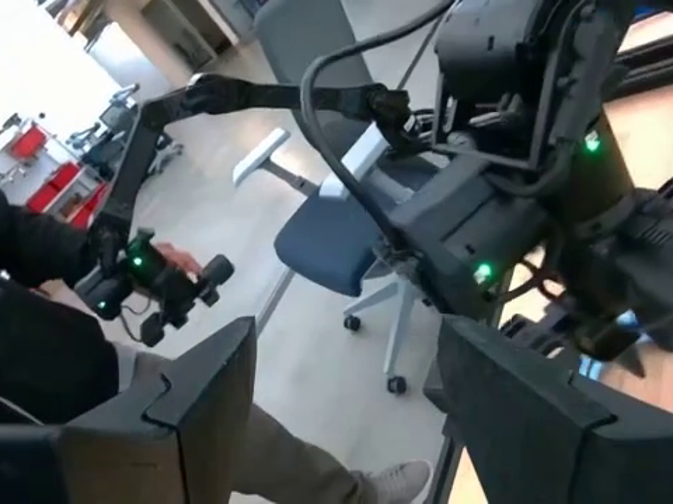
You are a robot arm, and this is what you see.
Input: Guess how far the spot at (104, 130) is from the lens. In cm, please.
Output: Around 461.0 centimeters.
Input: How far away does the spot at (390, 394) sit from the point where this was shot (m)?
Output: It's about 1.545 meters away.
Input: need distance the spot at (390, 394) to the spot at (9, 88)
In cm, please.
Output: Close to 472.3 centimeters.
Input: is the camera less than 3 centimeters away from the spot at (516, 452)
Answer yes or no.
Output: no
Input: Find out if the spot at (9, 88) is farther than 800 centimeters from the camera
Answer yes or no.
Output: no
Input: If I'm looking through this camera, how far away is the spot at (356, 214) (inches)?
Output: 53.5 inches, roughly.
